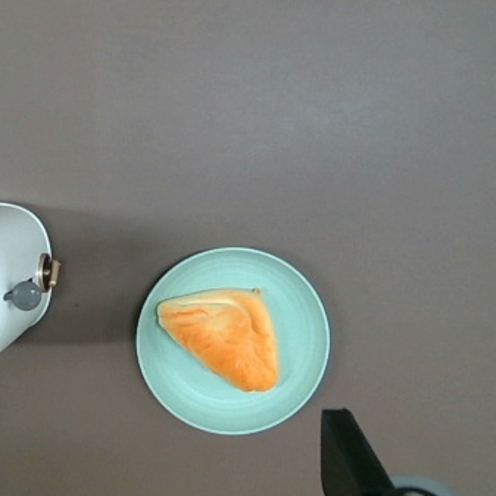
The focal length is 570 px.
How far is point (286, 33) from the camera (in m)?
0.588
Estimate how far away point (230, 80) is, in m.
0.593
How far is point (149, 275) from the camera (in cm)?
61.2
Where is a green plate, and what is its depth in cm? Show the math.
Position in the image: (196, 395)
Edge pixels: (137, 340), (328, 340)
Span in the image = 328 - 137 = 191 px
Real span ≈ 20.3 cm
Depth = focal length × real span / span in the image = 570 × 20.3 / 191 = 60.6 cm
